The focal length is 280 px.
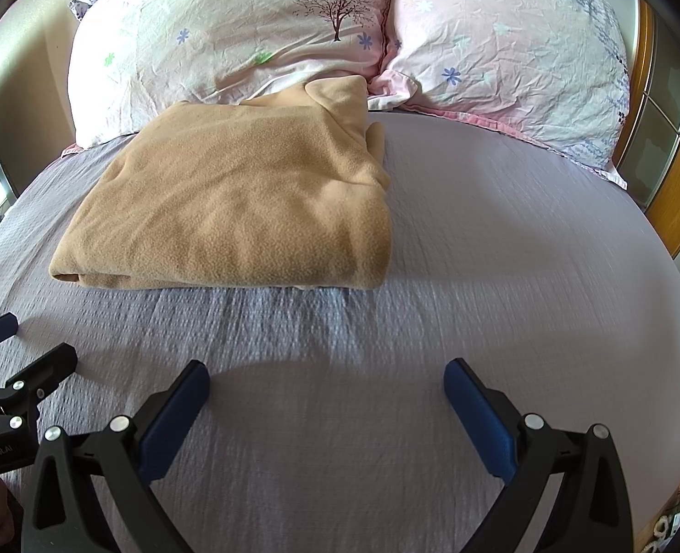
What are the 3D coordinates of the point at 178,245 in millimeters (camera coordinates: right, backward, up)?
(-68, -105, 14)

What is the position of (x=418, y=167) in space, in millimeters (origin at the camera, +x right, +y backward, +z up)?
(67, -222, 93)

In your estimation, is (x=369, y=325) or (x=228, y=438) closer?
(x=228, y=438)

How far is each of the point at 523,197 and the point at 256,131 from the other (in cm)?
23.7

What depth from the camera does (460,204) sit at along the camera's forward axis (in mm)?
194

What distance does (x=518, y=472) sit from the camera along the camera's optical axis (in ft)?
0.15

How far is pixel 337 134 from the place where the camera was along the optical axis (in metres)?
0.16

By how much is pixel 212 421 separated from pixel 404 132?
0.31 m

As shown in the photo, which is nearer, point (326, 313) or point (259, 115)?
point (326, 313)

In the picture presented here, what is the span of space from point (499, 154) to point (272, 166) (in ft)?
0.92

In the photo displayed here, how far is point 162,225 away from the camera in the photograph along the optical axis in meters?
0.11

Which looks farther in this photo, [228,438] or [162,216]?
[162,216]

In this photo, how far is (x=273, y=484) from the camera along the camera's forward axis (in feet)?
0.27

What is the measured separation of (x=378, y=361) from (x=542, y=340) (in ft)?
0.32

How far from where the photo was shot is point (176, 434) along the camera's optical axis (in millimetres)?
71

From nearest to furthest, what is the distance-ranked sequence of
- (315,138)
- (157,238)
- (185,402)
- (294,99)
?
(185,402) → (157,238) → (315,138) → (294,99)

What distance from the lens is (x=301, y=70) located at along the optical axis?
0.27 m

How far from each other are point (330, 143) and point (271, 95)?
126 mm

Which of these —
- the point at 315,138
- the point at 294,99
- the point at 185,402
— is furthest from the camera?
the point at 294,99

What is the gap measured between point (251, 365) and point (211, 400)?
0.02 metres

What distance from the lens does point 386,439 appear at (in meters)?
0.10

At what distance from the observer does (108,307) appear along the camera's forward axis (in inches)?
5.05

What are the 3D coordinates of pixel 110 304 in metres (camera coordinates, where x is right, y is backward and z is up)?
(-0.140, -0.129, -0.016)
